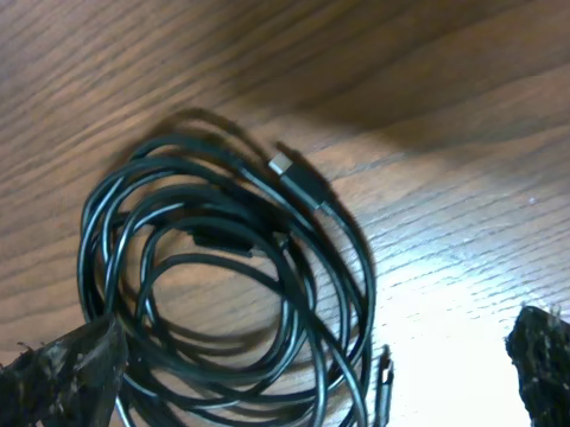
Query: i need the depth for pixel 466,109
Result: 5.6 in, roughly.
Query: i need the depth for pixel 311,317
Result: 6.0 in, roughly.
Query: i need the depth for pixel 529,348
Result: 3.3 in, roughly.
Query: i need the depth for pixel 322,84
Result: 6.1 in, roughly.
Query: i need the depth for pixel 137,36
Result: 6.9 in, roughly.
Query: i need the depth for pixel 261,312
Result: 7.3 in, roughly.
